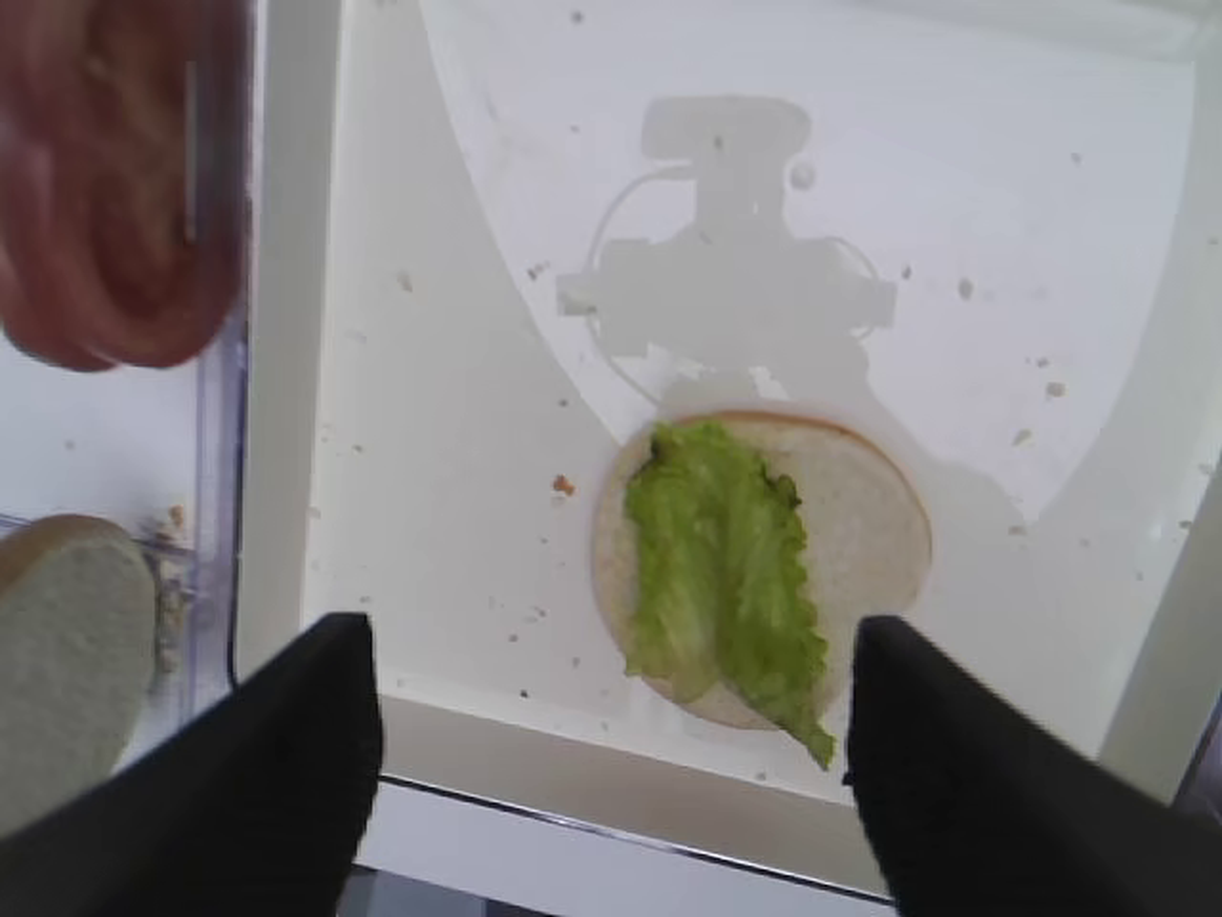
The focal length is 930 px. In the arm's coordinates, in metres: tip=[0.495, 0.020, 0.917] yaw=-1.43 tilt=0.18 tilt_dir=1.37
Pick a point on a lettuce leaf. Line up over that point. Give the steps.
Lettuce leaf: pixel (722, 606)
Where the gripper would land: (700, 397)
Offset right in the image ≈ 0.009 m
Offset up in the image ≈ -0.049 m
Image right, in the arm's axes = (cos(yaw), sin(yaw)) = (cos(-1.43), sin(-1.43)) = (0.140, -0.990)
Image up, in the arm's axes = (-sin(yaw), cos(yaw)) = (0.990, 0.140)
Move = offset right × image right + offset up × image up = 0.009 × (0.140, -0.990) + (-0.049) × (0.990, 0.140) = (-0.047, -0.016) m
Goal = tip + move = (0.495, 0.020) + (-0.047, -0.016) = (0.448, 0.004) m
Length of the move = √((-0.047)² + (-0.016)²) = 0.050 m
Lined up before the move (within 0.02 m)? 0.050 ≥ 0.02, so no
